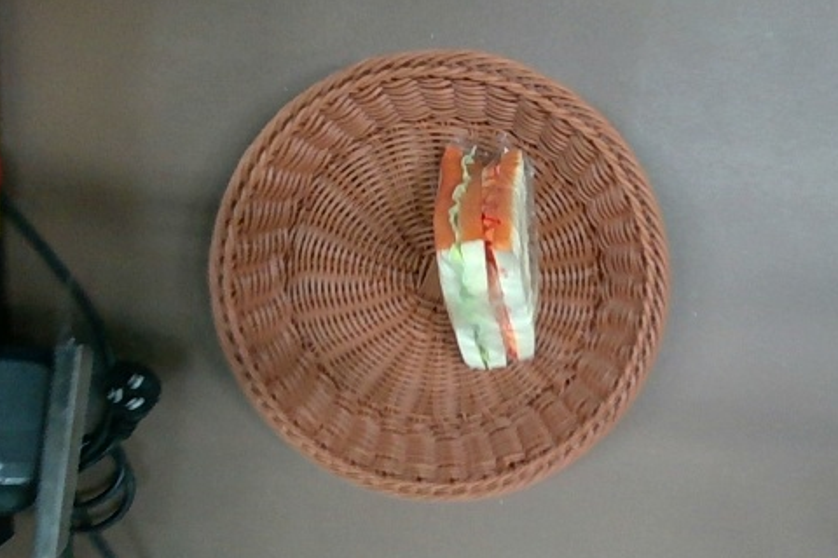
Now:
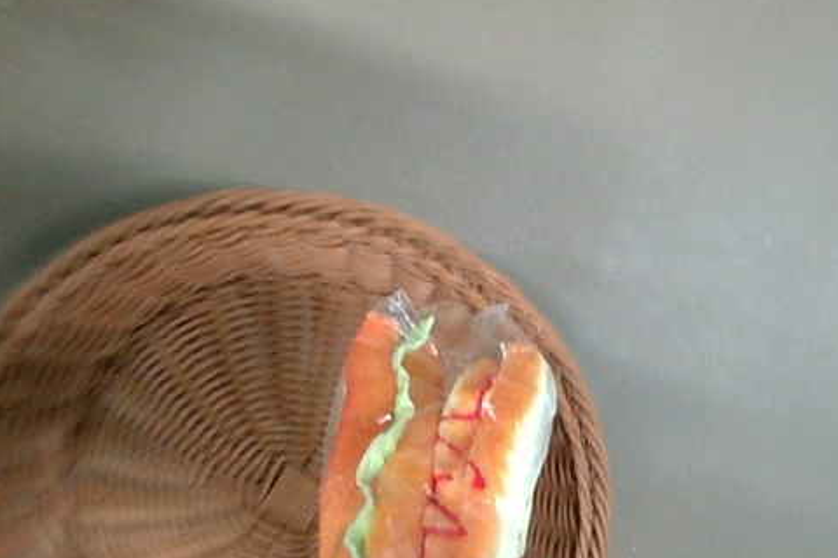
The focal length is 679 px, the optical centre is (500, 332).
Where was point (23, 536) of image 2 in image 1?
[271, 328]
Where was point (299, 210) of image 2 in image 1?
[416, 63]
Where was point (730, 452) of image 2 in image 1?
[761, 210]
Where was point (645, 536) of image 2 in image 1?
[701, 285]
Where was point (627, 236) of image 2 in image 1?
[655, 50]
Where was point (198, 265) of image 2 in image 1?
[353, 120]
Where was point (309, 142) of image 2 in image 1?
[409, 20]
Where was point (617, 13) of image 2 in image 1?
out of view
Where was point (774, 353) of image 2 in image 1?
[786, 125]
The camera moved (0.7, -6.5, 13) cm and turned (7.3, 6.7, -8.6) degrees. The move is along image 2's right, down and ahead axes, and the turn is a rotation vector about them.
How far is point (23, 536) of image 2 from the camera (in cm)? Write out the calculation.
Match in image 1: (271, 328)
Lens distortion: small
Without the rotation = (271, 328) rotated by (-7.3, -6.7, 8.6) degrees = (174, 374)
Parallax in y = 374 - 536 = -162 px
Pixels from centre = 374 - 332 = 42 px
Depth = (focal length · move down - pixels from centre · move ahead) / parallax = (679 · (-6.5) - 42 · 13) / (-162) = (-4413.5 - 546) / (-162) = -4959.5 / (-162) = 30.6 cm
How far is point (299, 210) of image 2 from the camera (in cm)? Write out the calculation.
Match in image 1: (416, 63)
Lens distortion: small
Without the rotation = (416, 63) rotated by (-7.3, -6.7, 8.6) degrees = (374, 140)
Parallax in x = 374 - 299 = 75 px
Pixels from centre = 374 - 500 = -126 px
Depth = (focal length · move right - pixels from centre · move ahead) / parallax = (679 · 0.7 - (-126) · 13) / 75 = (475.3 - (-1638)) / 75 = 2113.3 / 75 = 28.2 cm
